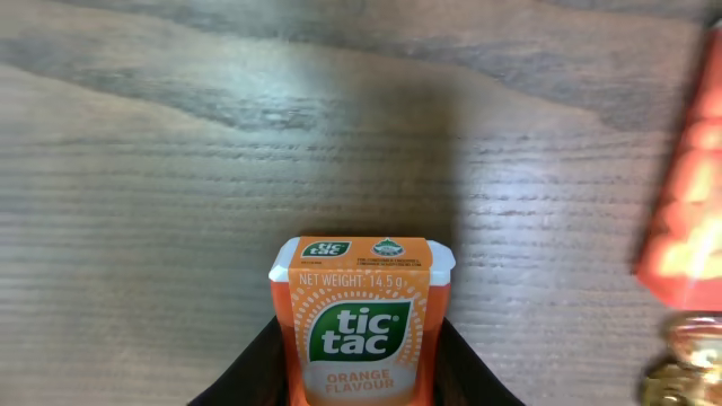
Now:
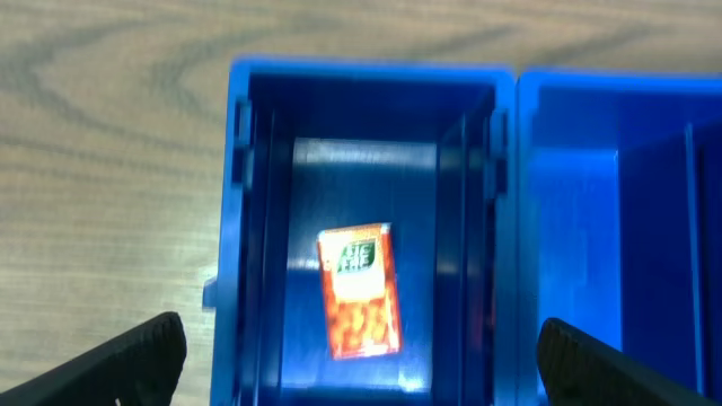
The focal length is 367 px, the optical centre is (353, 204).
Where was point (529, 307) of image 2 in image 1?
out of view
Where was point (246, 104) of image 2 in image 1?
out of view
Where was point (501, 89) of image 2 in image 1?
out of view
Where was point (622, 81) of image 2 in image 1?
out of view
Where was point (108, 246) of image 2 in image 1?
out of view
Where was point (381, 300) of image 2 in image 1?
out of view
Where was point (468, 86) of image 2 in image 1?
out of view
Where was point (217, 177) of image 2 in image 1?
out of view
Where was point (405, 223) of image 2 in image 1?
out of view
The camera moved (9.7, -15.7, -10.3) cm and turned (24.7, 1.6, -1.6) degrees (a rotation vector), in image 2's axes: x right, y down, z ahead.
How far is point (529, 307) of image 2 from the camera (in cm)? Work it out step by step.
Match in image 1: out of view, so can't triangulate
Depth ≈ 11.6 cm
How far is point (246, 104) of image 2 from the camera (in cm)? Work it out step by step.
Match in image 1: out of view, so can't triangulate
Depth ≈ 12.4 cm
